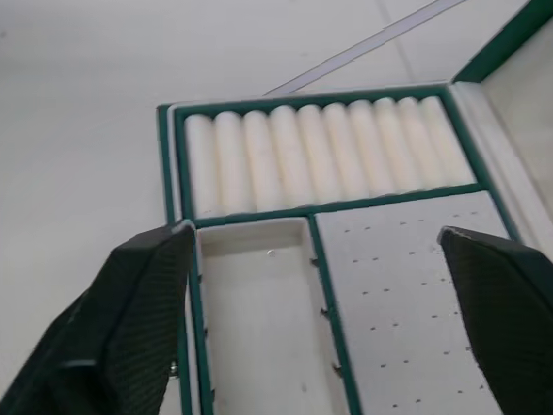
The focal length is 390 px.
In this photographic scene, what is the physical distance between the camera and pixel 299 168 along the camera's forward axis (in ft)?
0.63

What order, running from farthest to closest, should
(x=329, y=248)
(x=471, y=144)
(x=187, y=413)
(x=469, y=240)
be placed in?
(x=471, y=144) → (x=329, y=248) → (x=187, y=413) → (x=469, y=240)

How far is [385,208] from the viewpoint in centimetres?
18.4

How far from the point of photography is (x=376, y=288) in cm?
16.6

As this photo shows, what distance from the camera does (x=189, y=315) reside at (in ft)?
0.51

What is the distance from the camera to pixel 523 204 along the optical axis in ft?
0.63

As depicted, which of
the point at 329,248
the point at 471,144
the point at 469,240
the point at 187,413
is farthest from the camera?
the point at 471,144

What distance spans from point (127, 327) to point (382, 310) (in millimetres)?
123

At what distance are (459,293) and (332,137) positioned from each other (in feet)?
0.41

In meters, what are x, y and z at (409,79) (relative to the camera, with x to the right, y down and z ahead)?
(0.104, -0.100, 0.301)

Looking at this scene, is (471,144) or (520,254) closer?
(520,254)

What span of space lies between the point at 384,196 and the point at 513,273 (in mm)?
120

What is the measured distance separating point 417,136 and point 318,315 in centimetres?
10.8

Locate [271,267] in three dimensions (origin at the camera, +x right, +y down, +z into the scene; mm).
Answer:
(-3, 30, 199)

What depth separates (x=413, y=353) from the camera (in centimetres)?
15.5

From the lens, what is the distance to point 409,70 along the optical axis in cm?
30.5

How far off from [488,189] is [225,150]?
13.5cm

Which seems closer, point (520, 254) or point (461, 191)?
point (520, 254)

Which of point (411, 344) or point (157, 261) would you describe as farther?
point (411, 344)

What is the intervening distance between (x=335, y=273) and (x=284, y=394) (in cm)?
6.4

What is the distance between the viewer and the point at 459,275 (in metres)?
0.10

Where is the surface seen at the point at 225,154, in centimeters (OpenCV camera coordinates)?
(-2.5, -2.6, 19.4)

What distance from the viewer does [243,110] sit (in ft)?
0.68
